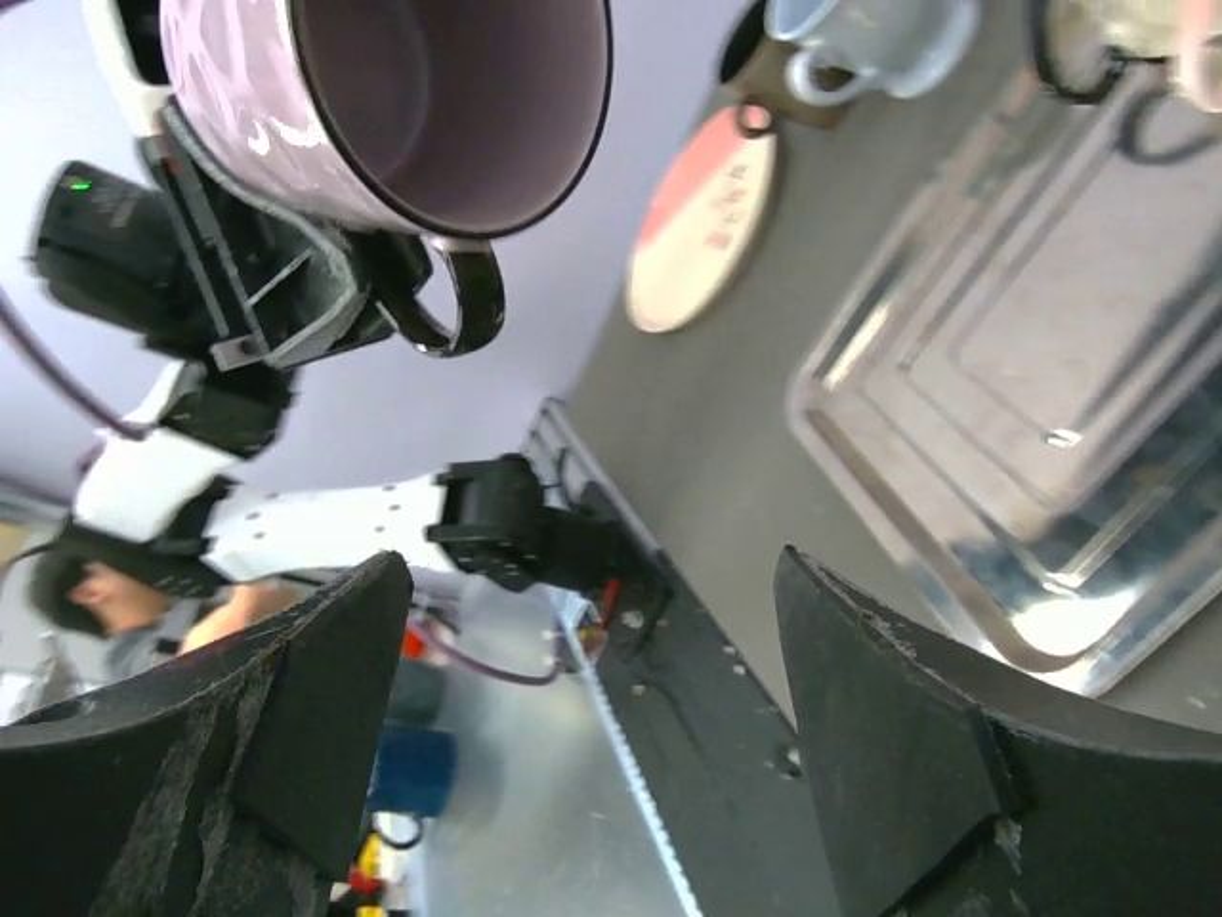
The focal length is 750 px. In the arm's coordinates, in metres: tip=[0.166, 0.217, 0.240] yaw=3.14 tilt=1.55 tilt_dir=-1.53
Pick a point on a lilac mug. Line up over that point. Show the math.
Lilac mug: pixel (434, 119)
Spot straight below the gripper: (1185, 748)
Error right in the picture ≈ -0.014 m
Error up in the picture ≈ 0.147 m
Picture right, in the arm's axes = (cos(yaw), sin(yaw)) = (cos(3.14), sin(3.14)) = (-1.000, 0.002)
Picture up, in the arm's axes = (-sin(yaw), cos(yaw)) = (-0.002, -1.000)
Move = error right × picture right + error up × picture up = -0.014 × (-1.000, 0.002) + 0.147 × (-0.002, -1.000) = (0.014, -0.147) m
New position = tip + move = (0.166, 0.217) + (0.014, -0.147) = (0.180, 0.070) m
Length of the move = √(0.014² + (-0.147)²) = 0.148 m
Lined up already (within 0.02 m)? 0.148 ≥ 0.02, so no
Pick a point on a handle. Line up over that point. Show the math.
Handle: pixel (799, 71)
Spot straight below the gripper: (1185, 748)
Error right in the picture ≈ -0.001 m
Error up in the picture ≈ 0.370 m
Picture right, in the arm's axes = (cos(yaw), sin(yaw)) = (cos(3.14), sin(3.14)) = (-1.000, 0.002)
Picture up, in the arm's axes = (-sin(yaw), cos(yaw)) = (-0.002, -1.000)
Move = error right × picture right + error up × picture up = -0.001 × (-1.000, 0.002) + 0.370 × (-0.002, -1.000) = (0.000, -0.370) m
New position = tip + move = (0.166, 0.217) + (0.000, -0.370) = (0.166, -0.153) m
Length of the move = √(0.000² + (-0.370)²) = 0.370 m
Lined up already (within 0.02 m)? 0.370 ≥ 0.02, so no
